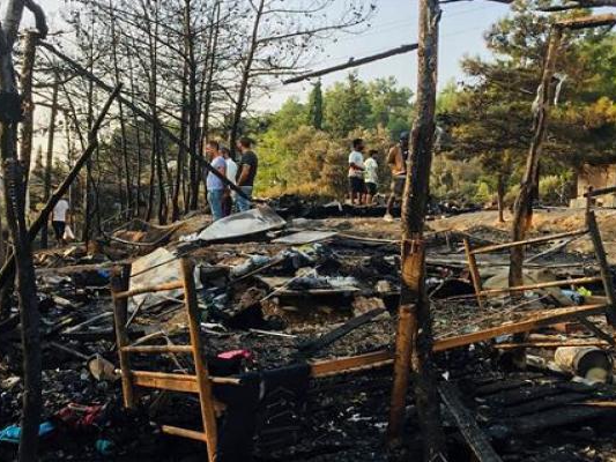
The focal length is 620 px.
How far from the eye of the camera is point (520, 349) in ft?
16.9

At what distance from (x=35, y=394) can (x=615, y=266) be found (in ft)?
30.1

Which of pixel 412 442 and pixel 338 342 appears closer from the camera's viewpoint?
pixel 412 442

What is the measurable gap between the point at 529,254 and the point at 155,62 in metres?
13.6

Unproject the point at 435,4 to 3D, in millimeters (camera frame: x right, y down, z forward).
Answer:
(695, -1243, 3421)

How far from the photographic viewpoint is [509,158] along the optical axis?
1040 inches

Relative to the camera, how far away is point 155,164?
2103 centimetres

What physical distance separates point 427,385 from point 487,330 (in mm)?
811

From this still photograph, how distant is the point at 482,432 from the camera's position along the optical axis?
3.71 meters

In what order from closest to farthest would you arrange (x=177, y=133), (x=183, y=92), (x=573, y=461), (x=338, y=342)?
(x=573, y=461), (x=338, y=342), (x=183, y=92), (x=177, y=133)

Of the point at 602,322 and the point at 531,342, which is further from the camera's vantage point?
the point at 602,322

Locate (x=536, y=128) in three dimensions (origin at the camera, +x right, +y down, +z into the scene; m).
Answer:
(1.91, -0.86, 5.26)

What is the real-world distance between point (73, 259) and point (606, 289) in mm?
10642

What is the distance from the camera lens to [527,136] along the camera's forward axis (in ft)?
82.2

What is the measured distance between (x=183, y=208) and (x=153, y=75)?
5.37 meters

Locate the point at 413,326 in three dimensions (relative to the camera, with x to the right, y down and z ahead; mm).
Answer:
(583, 529, 3465)

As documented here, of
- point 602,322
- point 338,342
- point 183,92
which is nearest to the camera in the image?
point 338,342

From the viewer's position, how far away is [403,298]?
346 cm

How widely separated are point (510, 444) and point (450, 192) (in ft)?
138

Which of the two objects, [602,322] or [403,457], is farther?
[602,322]

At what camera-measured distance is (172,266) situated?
7974mm

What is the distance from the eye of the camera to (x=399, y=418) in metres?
3.58

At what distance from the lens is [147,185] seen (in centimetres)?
3289
